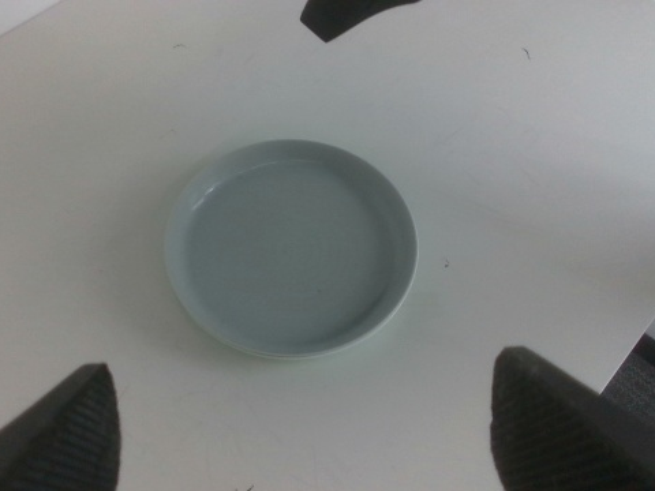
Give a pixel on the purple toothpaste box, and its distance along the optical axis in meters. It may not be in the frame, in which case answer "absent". absent
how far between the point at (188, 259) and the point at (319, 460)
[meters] about 0.179 meters
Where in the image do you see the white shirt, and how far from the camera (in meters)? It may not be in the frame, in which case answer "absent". absent
